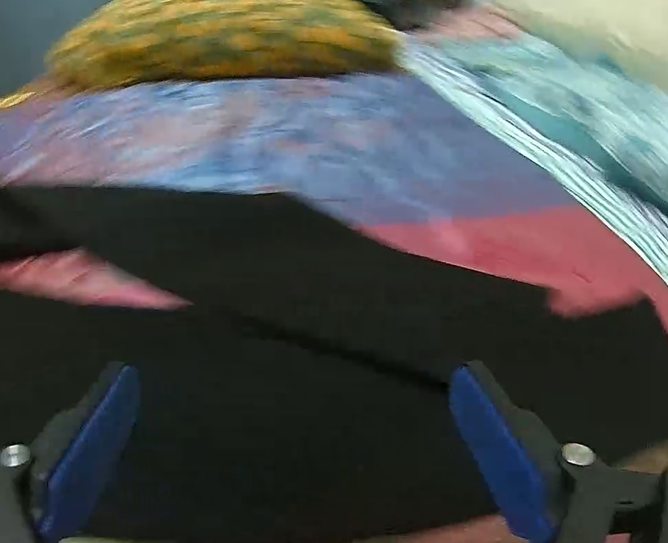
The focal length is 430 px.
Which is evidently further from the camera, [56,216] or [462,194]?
[462,194]

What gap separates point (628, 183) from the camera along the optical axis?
48.0cm

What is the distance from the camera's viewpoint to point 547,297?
326 millimetres

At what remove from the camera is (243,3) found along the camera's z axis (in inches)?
33.03

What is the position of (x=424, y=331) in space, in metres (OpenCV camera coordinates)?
(0.061, 0.040, 0.275)

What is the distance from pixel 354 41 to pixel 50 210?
77.1 centimetres

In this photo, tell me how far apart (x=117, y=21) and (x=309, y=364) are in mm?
1015

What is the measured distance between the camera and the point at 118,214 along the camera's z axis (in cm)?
38.4

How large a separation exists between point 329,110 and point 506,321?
56.2 cm

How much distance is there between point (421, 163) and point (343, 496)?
456 millimetres

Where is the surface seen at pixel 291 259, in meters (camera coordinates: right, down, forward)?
(-0.036, -0.010, 0.352)

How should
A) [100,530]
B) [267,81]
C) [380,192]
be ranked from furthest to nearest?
1. [267,81]
2. [380,192]
3. [100,530]

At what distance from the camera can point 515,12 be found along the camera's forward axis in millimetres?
1150

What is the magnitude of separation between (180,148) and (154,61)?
0.486m

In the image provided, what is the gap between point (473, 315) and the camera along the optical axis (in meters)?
0.288

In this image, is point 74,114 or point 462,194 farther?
point 74,114

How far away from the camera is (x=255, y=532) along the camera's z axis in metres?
0.166

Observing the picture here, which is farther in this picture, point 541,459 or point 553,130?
point 553,130

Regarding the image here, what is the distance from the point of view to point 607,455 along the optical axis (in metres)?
0.191

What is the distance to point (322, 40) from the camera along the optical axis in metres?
0.865

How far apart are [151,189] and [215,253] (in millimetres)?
138

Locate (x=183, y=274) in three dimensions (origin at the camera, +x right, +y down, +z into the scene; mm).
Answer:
(-121, 4, 324)

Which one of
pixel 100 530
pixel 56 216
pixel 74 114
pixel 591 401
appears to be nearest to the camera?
pixel 100 530
